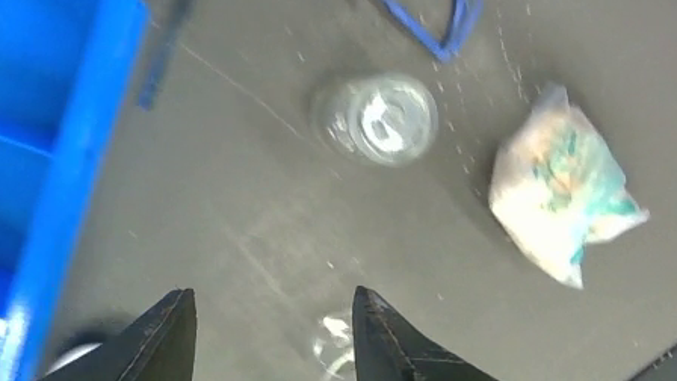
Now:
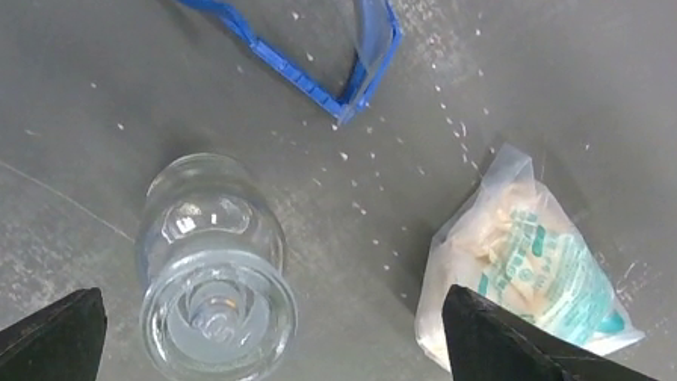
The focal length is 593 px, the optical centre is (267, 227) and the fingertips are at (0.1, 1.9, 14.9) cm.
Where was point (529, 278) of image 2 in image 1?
[566, 170]
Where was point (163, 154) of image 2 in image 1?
[326, 78]
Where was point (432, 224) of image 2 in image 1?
[498, 139]
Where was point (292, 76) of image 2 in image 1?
[412, 28]
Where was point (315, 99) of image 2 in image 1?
[425, 44]
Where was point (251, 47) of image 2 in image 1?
[388, 7]
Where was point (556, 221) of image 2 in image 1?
[585, 128]
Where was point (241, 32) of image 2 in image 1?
out of view
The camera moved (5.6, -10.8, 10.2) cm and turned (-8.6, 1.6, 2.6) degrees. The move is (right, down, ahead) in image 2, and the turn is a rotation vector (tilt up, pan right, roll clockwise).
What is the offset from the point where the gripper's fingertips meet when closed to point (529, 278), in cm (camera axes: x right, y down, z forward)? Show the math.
In image 1: (566, 170)
Lens distortion: small
Without the rotation = (566, 170) rotated by (8.6, -1.6, -2.6) degrees = (548, 66)
Shift in y = 66 - 278 = -212 px
Pixels from centre = 66 - 227 = -161 px
Depth = (focal length * move down - pixels from centre * move ahead) / shift = (593 * (-10.8) - (-161) * 10.2) / (-212) = (-6404.4 - (-1642.2)) / (-212) = -4762.2 / (-212) = 22.5 cm
Right of the camera = (x - centre x) * depth / focal length = (529 - 267) * 22.5 / 593 = 9.9 cm
Down from the camera = (y - centre y) * depth / focal length = (278 - 227) * 22.5 / 593 = 1.9 cm
From the fingertips = (right, down, depth) - fingertips = (9.9, 1.9, 22.5) - (0.1, 1.9, 14.9) = (9.8, 0.0, 7.6) cm
Between the fingers? no
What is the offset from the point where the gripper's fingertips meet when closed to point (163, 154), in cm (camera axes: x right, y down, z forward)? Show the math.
In image 1: (326, 78)
Lens distortion: small
Without the rotation = (326, 78) rotated by (8.6, -1.6, -2.6) degrees = (303, -23)
Shift in y = -23 - 154 = -177 px
Pixels from centre = -23 - 227 = -250 px
Depth = (focal length * move down - pixels from centre * move ahead) / shift = (593 * (-10.8) - (-250) * 10.2) / (-177) = (-6404.4 - (-2550)) / (-177) = -3854.4 / (-177) = 21.8 cm
Right of the camera = (x - centre x) * depth / focal length = (163 - 267) * 21.8 / 593 = -3.8 cm
Down from the camera = (y - centre y) * depth / focal length = (154 - 227) * 21.8 / 593 = -2.7 cm
From the fingertips = (right, down, depth) - fingertips = (-3.8, -2.7, 21.8) - (0.1, 1.9, 14.9) = (-3.9, -4.6, 6.9) cm
Between the fingers? no
